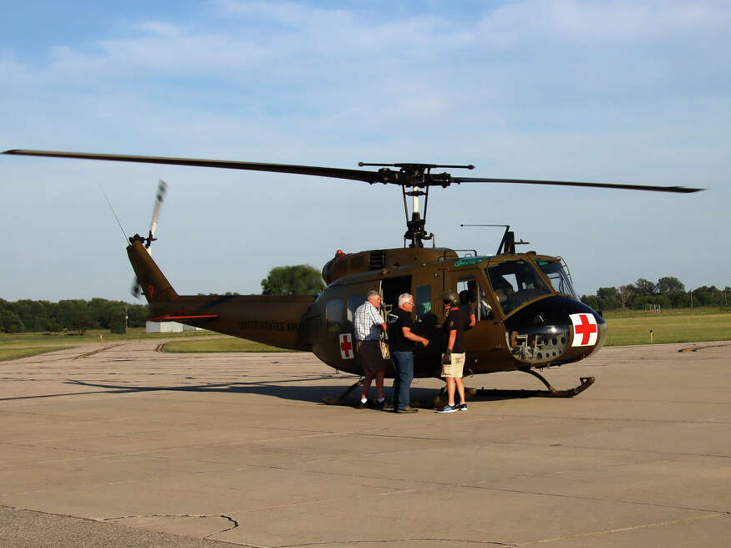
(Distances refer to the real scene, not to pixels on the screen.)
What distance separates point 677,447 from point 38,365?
3263cm

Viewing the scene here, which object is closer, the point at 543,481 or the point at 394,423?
the point at 543,481

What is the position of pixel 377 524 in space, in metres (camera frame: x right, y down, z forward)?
(0.08, 1.67, 5.84)

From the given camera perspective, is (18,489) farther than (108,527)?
Yes

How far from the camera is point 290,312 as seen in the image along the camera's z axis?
16.8m

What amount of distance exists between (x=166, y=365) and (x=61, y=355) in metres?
21.5

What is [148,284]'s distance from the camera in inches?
758

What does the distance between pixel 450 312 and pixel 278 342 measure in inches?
203

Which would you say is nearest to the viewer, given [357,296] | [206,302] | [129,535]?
[129,535]

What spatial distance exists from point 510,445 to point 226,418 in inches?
210

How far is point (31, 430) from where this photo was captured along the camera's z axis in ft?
40.6

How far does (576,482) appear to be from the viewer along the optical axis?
7.04 metres

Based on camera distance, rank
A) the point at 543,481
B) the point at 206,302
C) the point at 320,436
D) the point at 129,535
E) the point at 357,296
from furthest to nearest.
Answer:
the point at 206,302
the point at 357,296
the point at 320,436
the point at 543,481
the point at 129,535

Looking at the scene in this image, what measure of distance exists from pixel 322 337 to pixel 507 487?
8.90 m

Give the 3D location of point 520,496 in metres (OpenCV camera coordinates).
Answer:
(1.17, 1.68, 6.57)

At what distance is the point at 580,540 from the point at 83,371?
27.0 meters

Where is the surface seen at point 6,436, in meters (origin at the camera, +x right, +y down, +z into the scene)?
(-4.75, 2.15, 11.76)

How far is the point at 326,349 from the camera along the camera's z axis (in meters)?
15.6

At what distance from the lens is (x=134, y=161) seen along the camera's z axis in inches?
482

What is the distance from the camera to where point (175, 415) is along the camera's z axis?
13934 mm

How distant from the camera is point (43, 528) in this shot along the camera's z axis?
6.07 m

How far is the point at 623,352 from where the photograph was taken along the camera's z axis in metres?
28.3
